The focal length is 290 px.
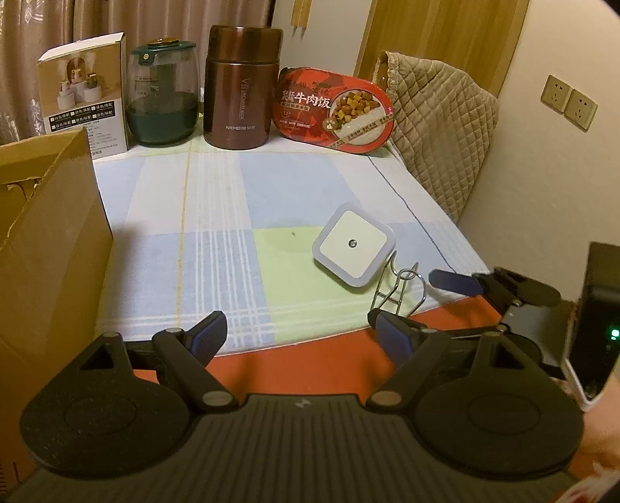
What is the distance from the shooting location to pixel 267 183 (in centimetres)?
37.1

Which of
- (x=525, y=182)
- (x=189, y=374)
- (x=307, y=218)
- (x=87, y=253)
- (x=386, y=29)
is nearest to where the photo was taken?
(x=189, y=374)

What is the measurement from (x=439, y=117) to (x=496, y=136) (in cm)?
30.2

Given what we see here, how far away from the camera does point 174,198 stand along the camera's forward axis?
1.050ft

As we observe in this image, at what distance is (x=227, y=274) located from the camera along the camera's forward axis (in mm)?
259

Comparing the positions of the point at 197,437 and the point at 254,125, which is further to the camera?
the point at 254,125

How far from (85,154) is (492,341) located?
280 millimetres

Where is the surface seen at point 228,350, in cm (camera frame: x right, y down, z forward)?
(-5.8, 8.1, 20.9)

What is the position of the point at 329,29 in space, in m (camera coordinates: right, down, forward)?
(0.065, -0.538, 0.572)

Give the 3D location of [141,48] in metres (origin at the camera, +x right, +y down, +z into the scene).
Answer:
(-0.233, -0.285, 0.296)

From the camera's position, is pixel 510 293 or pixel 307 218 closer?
pixel 510 293

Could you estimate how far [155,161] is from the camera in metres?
0.370

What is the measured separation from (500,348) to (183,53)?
18.17 inches

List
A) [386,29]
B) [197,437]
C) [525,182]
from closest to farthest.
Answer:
[197,437]
[386,29]
[525,182]

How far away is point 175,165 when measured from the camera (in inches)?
14.48

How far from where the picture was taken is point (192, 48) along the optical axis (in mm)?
330

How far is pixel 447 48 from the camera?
0.496m

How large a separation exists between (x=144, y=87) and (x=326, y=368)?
421 mm

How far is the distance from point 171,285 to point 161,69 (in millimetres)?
305

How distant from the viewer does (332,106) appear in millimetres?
437

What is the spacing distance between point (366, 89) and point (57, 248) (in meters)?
0.464

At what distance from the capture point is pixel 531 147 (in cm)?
58.4

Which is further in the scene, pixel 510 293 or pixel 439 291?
pixel 439 291
